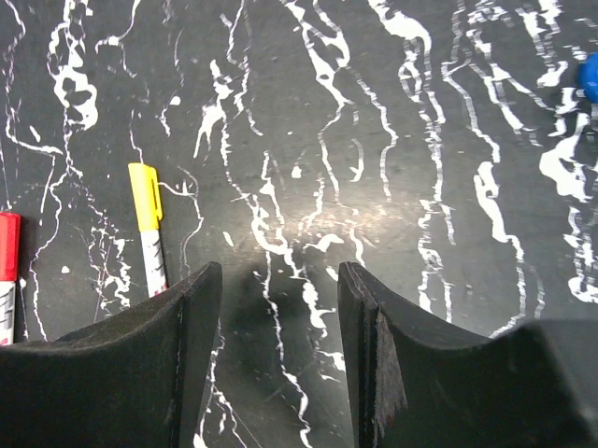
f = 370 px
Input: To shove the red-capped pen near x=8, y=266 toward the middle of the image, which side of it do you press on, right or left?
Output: Left.
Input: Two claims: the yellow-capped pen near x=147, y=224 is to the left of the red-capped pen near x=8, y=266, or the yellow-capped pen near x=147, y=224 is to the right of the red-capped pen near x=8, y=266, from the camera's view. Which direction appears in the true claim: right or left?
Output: Right.
